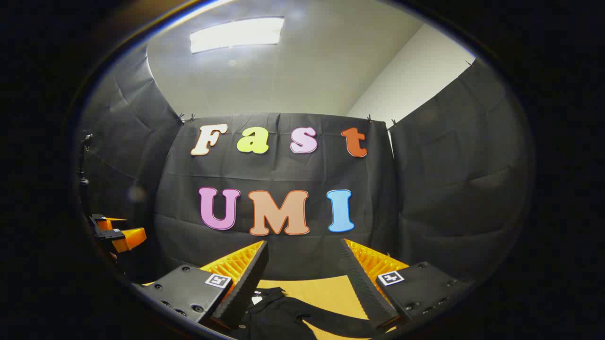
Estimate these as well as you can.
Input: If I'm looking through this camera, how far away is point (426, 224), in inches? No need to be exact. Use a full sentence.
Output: Looking through the camera, point (426, 224) is about 33 inches away.
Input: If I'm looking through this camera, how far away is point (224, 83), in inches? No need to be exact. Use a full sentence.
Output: Looking through the camera, point (224, 83) is about 68 inches away.
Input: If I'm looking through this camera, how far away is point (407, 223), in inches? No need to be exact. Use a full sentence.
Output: Looking through the camera, point (407, 223) is about 40 inches away.
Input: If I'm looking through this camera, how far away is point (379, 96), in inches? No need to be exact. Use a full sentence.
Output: Looking through the camera, point (379, 96) is about 73 inches away.
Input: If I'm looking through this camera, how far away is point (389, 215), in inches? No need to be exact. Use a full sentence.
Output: Looking through the camera, point (389, 215) is about 40 inches away.
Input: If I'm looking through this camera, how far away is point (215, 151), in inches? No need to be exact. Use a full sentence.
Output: Looking through the camera, point (215, 151) is about 43 inches away.
